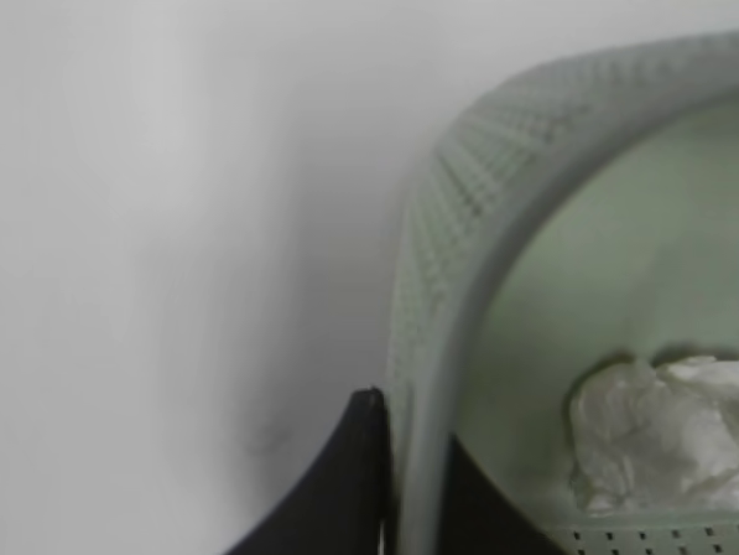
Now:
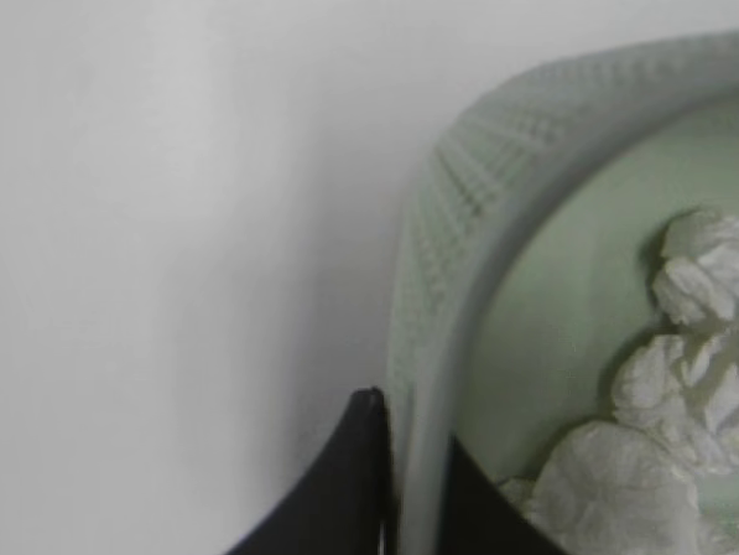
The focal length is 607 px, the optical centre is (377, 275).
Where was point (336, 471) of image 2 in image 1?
on the gripper
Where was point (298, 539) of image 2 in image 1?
on the gripper
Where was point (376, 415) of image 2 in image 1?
on the gripper
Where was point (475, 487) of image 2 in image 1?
on the gripper
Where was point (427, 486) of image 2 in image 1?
on the gripper
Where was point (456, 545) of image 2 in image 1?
on the gripper
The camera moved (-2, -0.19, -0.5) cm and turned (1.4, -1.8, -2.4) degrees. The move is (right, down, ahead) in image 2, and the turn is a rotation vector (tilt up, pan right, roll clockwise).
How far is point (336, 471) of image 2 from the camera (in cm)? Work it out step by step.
In image 1: it moves with the camera, so can't triangulate
Depth ≈ 8.7 cm
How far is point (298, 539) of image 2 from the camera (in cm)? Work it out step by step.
In image 1: it moves with the camera, so can't triangulate
Depth ≈ 7.1 cm
